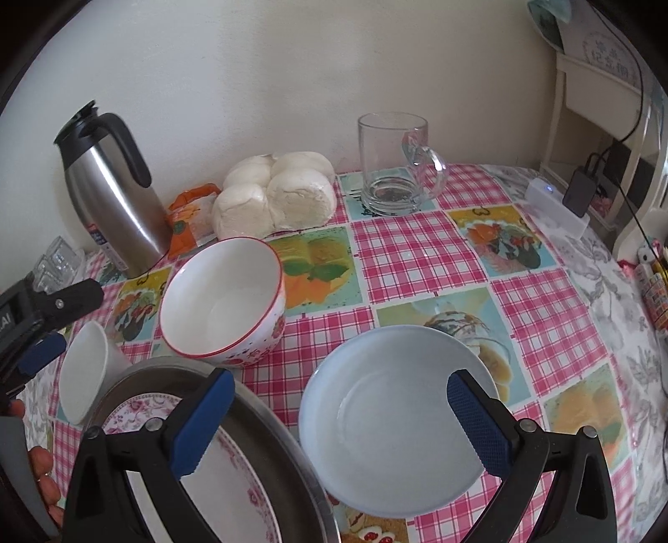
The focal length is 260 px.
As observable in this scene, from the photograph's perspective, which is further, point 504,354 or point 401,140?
point 401,140

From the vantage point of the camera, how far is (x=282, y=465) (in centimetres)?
10.9

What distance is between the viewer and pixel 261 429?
0.397ft

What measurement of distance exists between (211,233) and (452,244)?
0.296 meters

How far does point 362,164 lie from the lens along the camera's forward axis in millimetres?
279

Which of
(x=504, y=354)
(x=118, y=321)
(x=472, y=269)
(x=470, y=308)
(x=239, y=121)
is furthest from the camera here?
(x=239, y=121)

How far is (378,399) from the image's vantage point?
0.153 metres

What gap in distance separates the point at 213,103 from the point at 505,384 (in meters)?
0.507

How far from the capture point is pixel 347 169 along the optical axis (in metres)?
0.410

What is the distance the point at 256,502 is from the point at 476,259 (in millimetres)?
284

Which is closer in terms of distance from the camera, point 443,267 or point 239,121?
point 443,267

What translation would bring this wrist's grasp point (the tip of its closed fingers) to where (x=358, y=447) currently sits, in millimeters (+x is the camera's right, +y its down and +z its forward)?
(11, 58, 9)

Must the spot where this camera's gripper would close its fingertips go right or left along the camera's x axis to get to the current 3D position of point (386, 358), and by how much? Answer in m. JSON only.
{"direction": "right", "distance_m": 0.030}

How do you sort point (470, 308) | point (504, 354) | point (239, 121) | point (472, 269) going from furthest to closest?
point (239, 121)
point (472, 269)
point (470, 308)
point (504, 354)

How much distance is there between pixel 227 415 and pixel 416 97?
18.61 inches

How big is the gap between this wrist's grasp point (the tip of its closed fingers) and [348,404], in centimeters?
4.0

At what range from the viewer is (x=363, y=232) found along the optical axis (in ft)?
0.932

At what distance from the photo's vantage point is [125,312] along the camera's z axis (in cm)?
26.4

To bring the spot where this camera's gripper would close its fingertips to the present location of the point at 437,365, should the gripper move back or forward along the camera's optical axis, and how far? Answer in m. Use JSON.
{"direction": "forward", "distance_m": 0.020}

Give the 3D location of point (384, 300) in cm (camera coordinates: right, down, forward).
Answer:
(4.1, 0.6, 22.7)

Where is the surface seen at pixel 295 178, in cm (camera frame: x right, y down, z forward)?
(-4.5, -12.2, 24.9)

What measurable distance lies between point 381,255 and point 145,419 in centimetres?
26.6

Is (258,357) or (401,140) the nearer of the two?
(258,357)

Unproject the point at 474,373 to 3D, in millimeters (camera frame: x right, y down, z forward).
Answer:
(81, 47, 132)

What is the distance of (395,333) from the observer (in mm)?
154

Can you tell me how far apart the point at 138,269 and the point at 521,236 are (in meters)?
0.536

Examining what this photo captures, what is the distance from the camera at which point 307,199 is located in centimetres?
25.9
